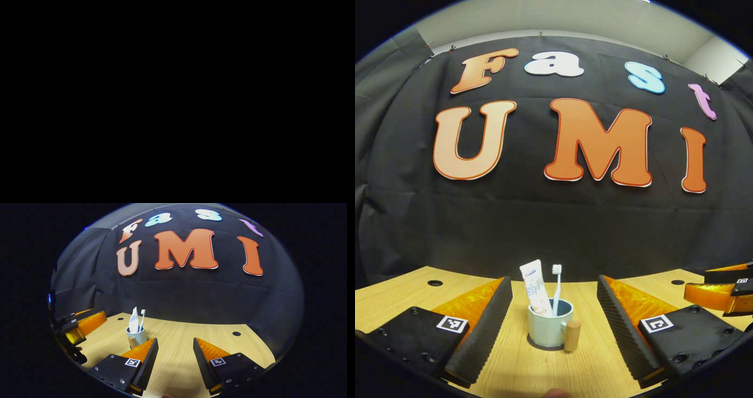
1. depth check: pixel (117, 300) vs the cup at (136, 335), which is farther
pixel (117, 300)
2. need distance pixel (232, 353) to the cup at (136, 335)
Measure in mm. No need to be exact. Just the number.
376
3. the camera and pixel (185, 250) less than 200 millimeters apart? True or false?
false
4. Give me the depth of pixel (125, 335). Measure in mm. No need to be exact. Just the number.
384
5. Please give distance of pixel (197, 284) from pixel (185, 250). Measure in mm. No need to be exact. Just the number.
226
6. Please tell me the depth of pixel (232, 353) as seen from the camera. Measure in mm. No need to be exact. Just the number.
230
7. Give me the direct distance from pixel (125, 335) to pixel (219, 251). Measure in mm. No need to be exact. Just the number.
704
